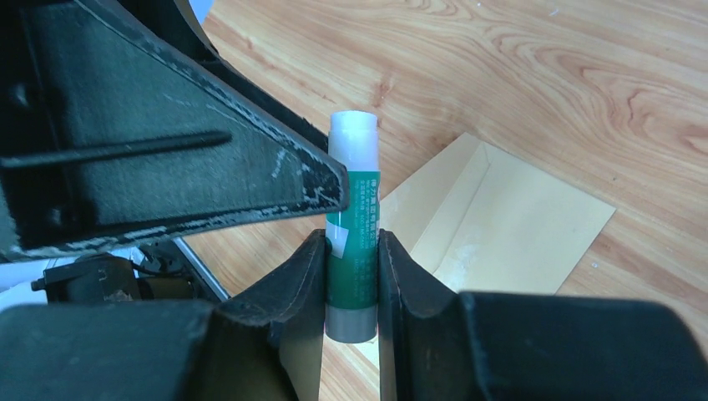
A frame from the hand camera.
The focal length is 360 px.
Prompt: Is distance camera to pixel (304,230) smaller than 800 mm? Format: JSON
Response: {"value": true}

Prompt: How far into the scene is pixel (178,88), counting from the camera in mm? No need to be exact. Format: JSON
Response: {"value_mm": 91}

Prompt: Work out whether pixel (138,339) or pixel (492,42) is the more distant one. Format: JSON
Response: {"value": "pixel (492,42)"}

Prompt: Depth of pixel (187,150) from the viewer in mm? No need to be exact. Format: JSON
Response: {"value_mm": 93}

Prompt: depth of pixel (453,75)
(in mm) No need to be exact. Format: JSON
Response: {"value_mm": 329}

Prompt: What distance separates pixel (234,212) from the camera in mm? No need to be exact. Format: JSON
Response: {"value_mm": 97}

